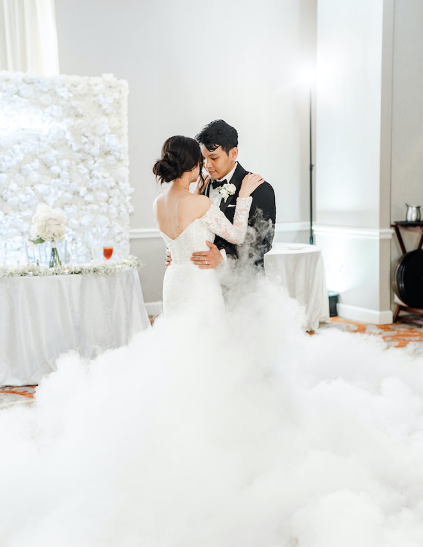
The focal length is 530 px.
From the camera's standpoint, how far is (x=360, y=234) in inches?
216

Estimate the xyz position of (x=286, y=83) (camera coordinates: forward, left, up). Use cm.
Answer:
(620, -88, 223)

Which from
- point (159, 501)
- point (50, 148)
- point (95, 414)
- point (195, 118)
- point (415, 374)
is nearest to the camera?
point (159, 501)

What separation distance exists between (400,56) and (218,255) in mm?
3987

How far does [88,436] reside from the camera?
2.11 meters

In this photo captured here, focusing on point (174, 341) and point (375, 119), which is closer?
point (174, 341)

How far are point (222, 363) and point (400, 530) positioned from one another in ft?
3.39

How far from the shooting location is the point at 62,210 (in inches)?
195

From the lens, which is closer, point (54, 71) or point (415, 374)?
point (415, 374)

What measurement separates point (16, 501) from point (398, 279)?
4.32 meters

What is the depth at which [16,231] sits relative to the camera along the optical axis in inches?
187

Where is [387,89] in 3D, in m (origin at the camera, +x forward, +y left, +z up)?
(5.17, -1.72, 1.80)

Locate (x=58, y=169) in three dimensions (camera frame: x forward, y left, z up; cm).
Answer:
(488, 142, 97)

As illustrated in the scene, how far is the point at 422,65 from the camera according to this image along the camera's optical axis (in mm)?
5418

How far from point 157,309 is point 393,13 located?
3.80 meters

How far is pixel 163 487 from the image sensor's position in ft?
6.07

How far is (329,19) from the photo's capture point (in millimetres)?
5738

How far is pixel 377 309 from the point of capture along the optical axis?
5379 millimetres

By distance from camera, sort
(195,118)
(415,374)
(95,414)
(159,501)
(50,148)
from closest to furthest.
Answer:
(159,501) < (95,414) < (415,374) < (50,148) < (195,118)

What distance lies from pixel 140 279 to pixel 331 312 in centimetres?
211

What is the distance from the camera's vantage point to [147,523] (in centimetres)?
171

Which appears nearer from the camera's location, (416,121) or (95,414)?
(95,414)

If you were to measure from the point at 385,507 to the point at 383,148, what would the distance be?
414 centimetres
